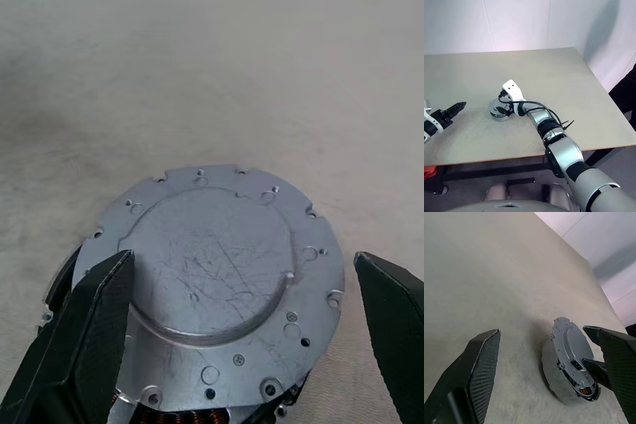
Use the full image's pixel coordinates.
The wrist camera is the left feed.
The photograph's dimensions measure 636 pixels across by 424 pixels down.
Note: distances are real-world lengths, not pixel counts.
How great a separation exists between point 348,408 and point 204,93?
0.600 feet

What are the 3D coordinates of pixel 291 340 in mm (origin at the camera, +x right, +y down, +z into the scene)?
(21, 34, 93)

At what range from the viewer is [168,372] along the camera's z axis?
86 millimetres

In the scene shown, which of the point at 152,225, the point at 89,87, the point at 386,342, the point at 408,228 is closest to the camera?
the point at 386,342

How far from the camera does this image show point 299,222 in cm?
10.7

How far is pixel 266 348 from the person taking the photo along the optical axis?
91 mm

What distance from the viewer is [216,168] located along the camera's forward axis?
0.407ft

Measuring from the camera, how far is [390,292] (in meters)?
0.083

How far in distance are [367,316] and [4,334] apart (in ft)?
0.398

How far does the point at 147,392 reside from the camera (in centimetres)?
8.3

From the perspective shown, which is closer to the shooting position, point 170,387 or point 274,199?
point 170,387

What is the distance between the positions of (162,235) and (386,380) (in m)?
0.069

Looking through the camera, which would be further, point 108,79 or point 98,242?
point 108,79

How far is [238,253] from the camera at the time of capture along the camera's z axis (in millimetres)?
99

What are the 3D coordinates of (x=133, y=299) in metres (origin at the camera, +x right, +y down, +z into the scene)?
(-0.022, 0.024, 0.096)

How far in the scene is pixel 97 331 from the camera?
0.230ft
